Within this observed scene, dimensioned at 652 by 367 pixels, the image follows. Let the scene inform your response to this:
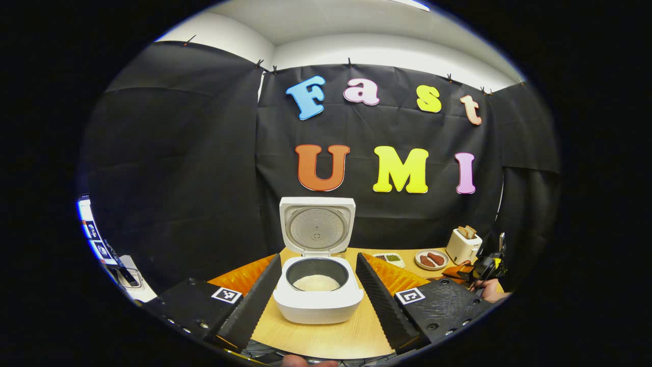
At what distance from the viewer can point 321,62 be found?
806mm

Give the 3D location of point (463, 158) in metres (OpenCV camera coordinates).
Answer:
(0.852, -0.189, 0.721)

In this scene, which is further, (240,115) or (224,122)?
(240,115)

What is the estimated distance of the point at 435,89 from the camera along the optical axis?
0.690 metres

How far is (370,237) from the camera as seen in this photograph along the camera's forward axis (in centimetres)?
90.4

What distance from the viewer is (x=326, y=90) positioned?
2.720ft

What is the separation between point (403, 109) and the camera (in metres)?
0.777

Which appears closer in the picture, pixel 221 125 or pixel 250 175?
pixel 221 125

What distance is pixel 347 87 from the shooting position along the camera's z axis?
2.646 feet

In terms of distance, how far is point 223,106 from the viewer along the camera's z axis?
0.634m

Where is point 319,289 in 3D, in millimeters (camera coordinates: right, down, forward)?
(-19, 384, 427)

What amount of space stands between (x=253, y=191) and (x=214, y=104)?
607 mm

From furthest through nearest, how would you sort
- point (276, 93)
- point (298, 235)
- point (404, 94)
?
point (276, 93) > point (404, 94) > point (298, 235)

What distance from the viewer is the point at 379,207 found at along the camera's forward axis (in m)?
0.884

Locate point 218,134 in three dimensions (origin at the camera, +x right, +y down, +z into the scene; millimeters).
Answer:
(-534, -290, 652)

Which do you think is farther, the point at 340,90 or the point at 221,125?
the point at 340,90

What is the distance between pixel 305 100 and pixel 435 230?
1.226m

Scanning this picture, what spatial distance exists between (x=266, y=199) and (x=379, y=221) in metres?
0.694

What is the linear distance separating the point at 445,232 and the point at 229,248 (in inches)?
52.19

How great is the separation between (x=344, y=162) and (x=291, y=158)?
1.003 feet

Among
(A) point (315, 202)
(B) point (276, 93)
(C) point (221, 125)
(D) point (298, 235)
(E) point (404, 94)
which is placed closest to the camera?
(A) point (315, 202)

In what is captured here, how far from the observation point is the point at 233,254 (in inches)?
29.30

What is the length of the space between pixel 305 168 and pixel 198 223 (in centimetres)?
66.9
